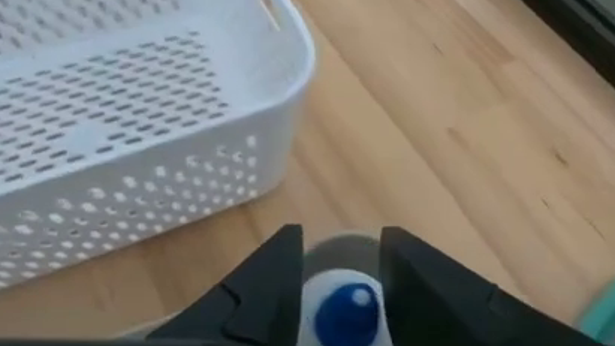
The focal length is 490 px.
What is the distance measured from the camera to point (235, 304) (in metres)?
0.069

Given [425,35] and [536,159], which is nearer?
[536,159]

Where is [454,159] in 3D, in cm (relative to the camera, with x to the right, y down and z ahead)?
(7.7, -0.7, 25.4)

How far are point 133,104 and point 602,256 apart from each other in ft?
0.808

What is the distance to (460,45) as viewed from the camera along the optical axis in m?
0.293

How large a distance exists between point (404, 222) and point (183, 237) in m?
0.105

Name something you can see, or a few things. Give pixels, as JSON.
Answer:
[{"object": "blue cap", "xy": [347, 316]}]

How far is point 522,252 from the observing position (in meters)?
0.232

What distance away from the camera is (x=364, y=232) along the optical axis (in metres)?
0.227

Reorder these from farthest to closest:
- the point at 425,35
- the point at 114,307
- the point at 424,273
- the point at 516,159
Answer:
the point at 425,35
the point at 516,159
the point at 114,307
the point at 424,273

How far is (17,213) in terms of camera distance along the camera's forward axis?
5.93 inches

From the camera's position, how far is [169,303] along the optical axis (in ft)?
0.692

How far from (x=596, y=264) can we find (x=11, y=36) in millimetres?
318

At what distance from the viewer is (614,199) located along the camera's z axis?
0.813 feet

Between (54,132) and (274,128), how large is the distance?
0.139 meters

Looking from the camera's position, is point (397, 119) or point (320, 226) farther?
point (397, 119)

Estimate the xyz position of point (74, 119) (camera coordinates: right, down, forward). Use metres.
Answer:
(-0.121, -0.028, 0.249)

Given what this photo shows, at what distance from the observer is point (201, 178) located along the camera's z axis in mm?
182
